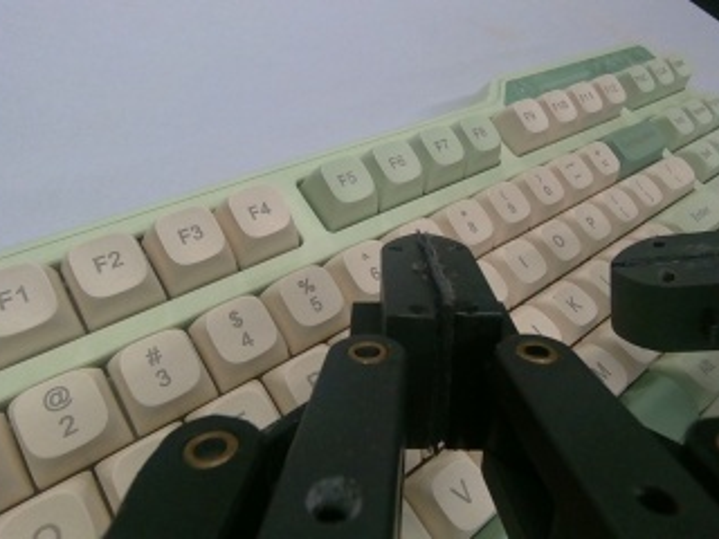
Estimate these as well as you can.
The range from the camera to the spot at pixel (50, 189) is 16.3 cm.
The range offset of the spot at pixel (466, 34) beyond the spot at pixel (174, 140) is 9.8 cm.
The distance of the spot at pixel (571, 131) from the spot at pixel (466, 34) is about 12.3 cm.
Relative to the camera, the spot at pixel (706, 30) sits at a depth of 38.2 cm.
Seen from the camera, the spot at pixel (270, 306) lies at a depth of 11.8 cm.
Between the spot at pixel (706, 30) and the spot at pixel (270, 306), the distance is 44.7 cm.
